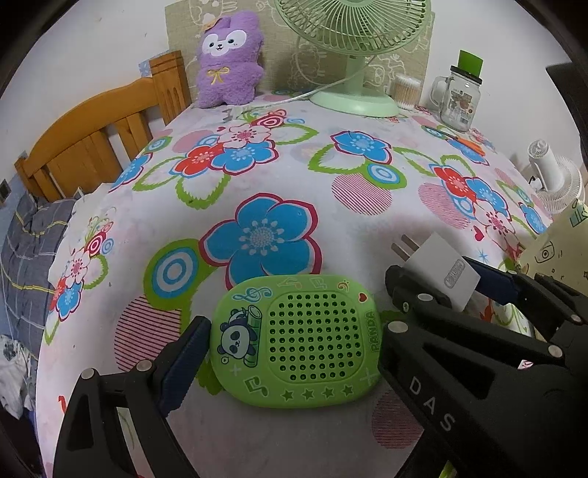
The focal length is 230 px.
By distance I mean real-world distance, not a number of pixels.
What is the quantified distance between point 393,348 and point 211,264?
12.2 centimetres

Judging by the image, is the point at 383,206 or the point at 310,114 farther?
the point at 310,114

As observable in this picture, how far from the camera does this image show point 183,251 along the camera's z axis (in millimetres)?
151

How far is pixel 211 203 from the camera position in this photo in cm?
18.0

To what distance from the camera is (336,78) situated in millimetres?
386

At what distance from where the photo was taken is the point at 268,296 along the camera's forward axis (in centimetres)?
12.0

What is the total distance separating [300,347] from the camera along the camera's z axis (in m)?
0.11

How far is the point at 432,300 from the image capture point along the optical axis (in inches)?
3.21

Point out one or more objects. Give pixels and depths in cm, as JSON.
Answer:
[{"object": "green panda speaker", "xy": [297, 342], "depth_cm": 10.6}]

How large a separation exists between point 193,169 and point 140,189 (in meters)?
0.07

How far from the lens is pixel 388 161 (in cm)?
22.1

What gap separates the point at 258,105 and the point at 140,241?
1.050 feet

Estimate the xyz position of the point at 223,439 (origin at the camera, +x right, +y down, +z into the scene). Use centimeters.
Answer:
(-3.7, 9.3, 8.3)

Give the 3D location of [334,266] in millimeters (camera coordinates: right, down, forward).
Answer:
(24, 6, 143)

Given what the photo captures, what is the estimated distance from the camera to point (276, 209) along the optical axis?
0.17m

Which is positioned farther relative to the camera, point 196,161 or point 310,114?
point 310,114

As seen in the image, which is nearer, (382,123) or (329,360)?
(329,360)

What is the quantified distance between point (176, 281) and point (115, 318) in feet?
0.19
